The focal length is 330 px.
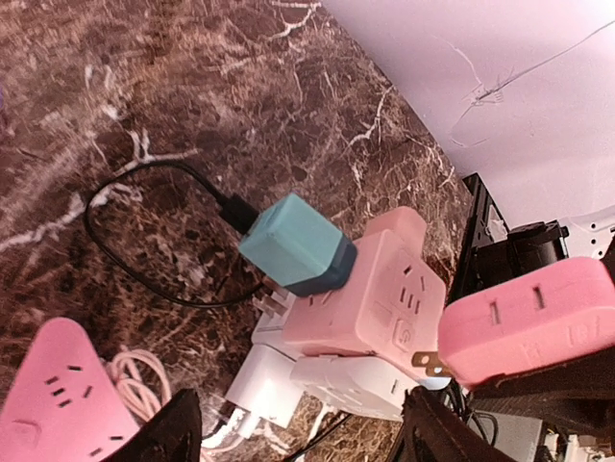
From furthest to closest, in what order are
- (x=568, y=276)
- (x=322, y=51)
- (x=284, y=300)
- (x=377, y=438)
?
(x=322, y=51)
(x=377, y=438)
(x=284, y=300)
(x=568, y=276)

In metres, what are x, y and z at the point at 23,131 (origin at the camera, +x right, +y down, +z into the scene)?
(-0.188, -0.069, 0.163)

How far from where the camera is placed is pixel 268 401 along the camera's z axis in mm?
181

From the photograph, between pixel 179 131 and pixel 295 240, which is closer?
pixel 295 240

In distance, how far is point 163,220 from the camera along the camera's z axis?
0.211 meters

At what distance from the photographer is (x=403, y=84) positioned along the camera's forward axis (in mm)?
528

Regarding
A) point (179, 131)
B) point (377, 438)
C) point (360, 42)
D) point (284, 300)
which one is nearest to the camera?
point (284, 300)

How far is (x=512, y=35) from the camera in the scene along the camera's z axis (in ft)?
1.243

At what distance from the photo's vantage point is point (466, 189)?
1.681ft

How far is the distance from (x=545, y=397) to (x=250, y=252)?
0.453 ft

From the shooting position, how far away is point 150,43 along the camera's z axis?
0.788ft

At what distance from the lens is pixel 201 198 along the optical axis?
233 mm

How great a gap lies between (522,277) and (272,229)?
9.8 centimetres

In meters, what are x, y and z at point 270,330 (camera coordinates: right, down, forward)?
(-0.018, 0.062, 0.202)

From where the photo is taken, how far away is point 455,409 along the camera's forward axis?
1.084ft

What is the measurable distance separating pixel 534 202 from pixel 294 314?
610 mm

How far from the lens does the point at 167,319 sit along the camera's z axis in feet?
0.637

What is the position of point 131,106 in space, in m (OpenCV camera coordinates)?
(-0.128, -0.096, 0.217)

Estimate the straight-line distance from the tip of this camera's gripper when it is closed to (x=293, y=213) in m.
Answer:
0.083

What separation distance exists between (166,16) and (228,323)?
288 mm

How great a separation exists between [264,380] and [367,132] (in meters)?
0.305

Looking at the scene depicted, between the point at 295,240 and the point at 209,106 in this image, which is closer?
the point at 295,240

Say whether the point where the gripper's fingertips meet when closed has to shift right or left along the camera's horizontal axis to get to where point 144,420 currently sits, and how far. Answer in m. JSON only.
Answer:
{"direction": "left", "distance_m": 0.084}

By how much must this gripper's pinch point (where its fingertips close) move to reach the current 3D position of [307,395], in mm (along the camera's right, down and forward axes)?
(4, 71, 141)

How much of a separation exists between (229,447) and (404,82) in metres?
0.580

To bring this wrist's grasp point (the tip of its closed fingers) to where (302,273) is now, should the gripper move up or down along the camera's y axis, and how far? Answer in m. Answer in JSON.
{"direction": "up", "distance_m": 0.035}

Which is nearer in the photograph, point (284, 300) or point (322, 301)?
point (322, 301)
